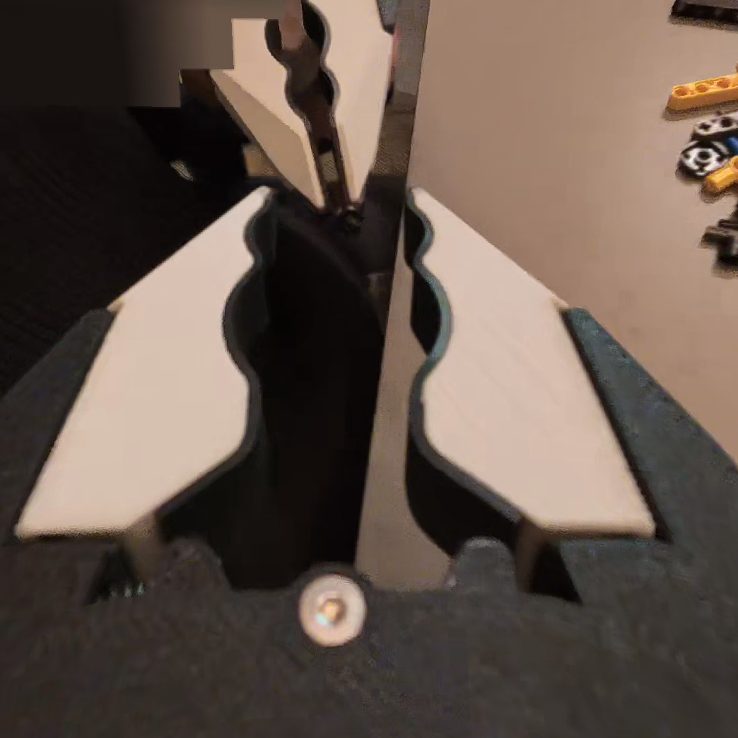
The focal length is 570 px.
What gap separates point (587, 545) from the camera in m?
0.068

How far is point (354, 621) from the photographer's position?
2.32 inches

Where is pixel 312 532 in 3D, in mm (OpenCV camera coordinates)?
(-21, 55, 220)

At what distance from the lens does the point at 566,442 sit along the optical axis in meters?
0.077

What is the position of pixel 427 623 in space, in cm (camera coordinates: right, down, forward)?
(0.5, 2.2, 5.8)

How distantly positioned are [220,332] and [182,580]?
0.126ft

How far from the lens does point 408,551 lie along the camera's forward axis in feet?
0.676

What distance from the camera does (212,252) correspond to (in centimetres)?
10.5

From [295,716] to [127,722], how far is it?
13 mm

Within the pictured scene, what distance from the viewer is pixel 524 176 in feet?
0.781

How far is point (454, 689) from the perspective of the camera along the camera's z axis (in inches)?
2.13

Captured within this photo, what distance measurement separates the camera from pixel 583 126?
23.9cm

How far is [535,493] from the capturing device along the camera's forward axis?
0.072 m

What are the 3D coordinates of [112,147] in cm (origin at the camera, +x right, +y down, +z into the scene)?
(-11.3, -9.7, 23.0)

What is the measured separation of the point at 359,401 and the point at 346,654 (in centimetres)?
17.4
